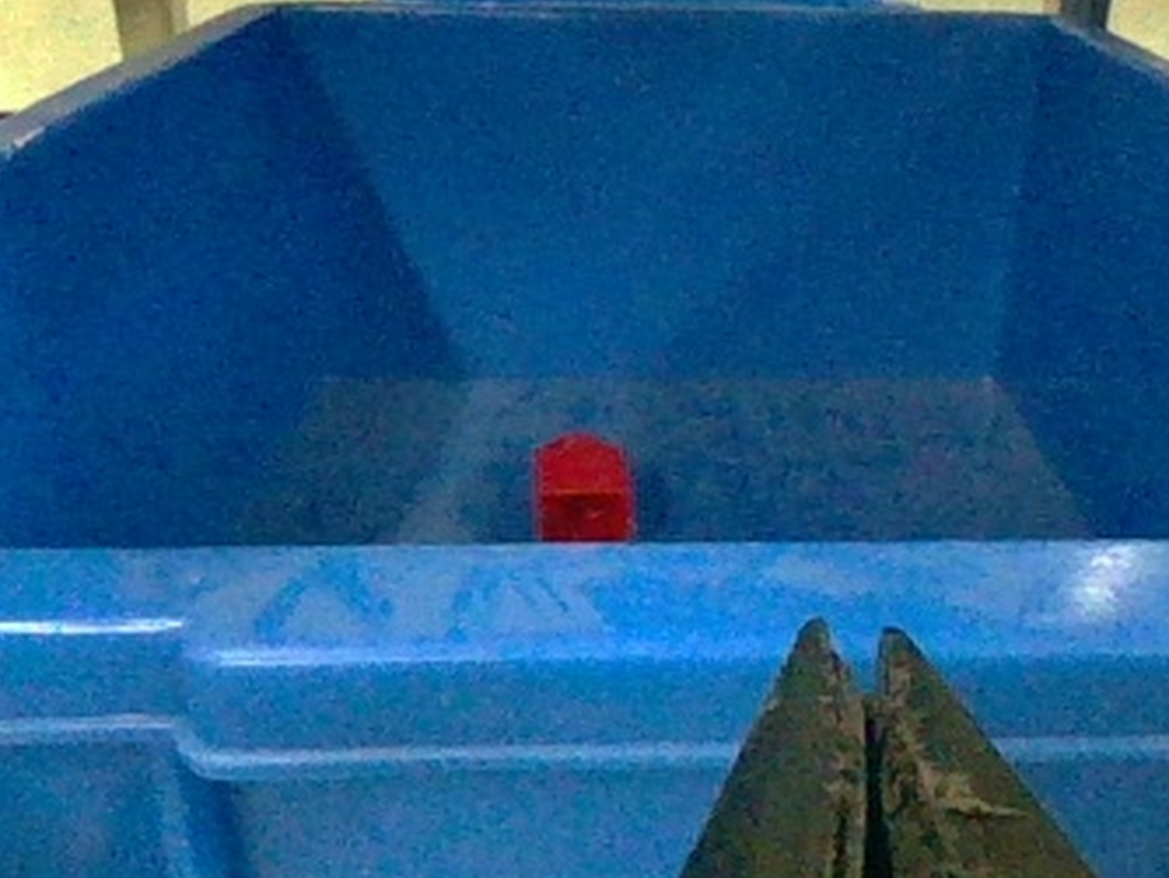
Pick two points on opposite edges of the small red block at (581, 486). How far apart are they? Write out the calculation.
Actual span ≈ 3.4 cm
Endpoints: (533, 486), (635, 486)
Apparent span = 635 − 533 = 102 px
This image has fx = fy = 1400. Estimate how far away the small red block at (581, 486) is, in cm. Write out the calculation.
Distance from the camera = focal length × actual span / apparent span = 1400 × 3.4 / 102 = 46.7 cm
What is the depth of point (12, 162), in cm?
34.2
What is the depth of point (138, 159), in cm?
42.0
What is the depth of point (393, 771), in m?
0.15
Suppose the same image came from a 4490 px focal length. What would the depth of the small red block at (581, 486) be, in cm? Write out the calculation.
Distance from the camera = focal length × actual span / apparent span = 4490 × 3.4 / 102 = 149.7 cm
